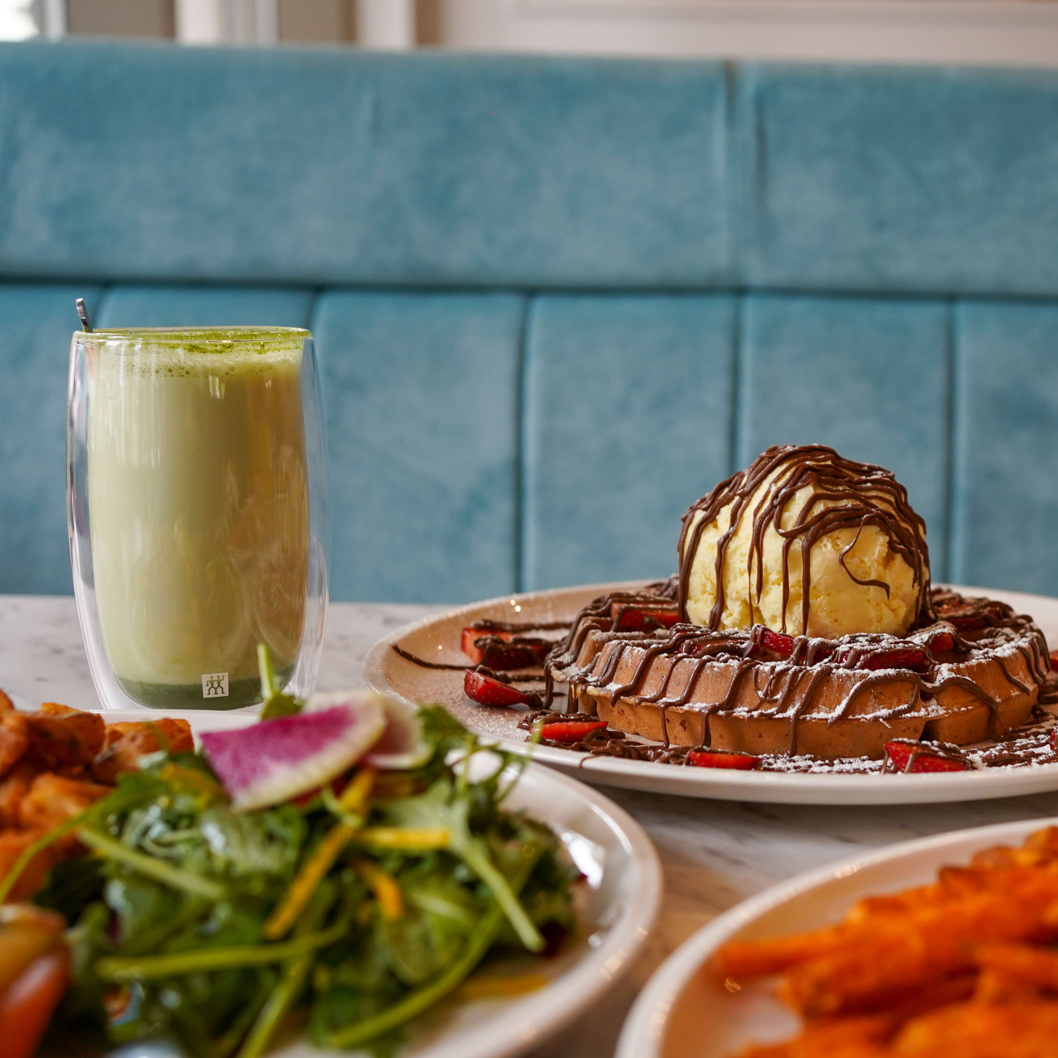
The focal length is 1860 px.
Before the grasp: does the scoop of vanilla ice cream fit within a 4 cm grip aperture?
Nope

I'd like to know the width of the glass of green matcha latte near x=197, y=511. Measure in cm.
7.9 cm

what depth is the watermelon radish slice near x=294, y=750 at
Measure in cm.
42.2 cm

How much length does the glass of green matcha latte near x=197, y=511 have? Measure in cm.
11.9 cm

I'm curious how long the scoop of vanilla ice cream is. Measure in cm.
8.7 cm

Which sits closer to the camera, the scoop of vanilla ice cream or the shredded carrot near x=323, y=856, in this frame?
The shredded carrot

